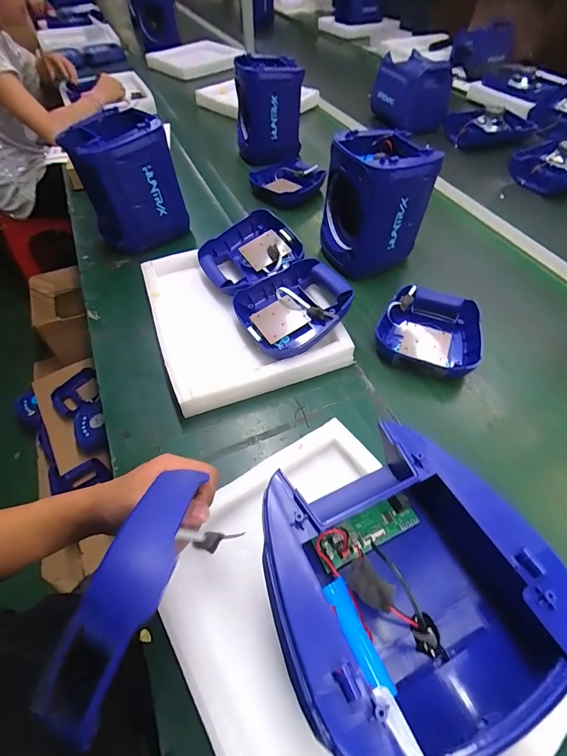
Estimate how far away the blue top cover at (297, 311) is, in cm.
62.7
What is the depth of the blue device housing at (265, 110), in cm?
104.2
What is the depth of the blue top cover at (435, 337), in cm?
64.1
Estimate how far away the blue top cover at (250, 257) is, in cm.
70.2
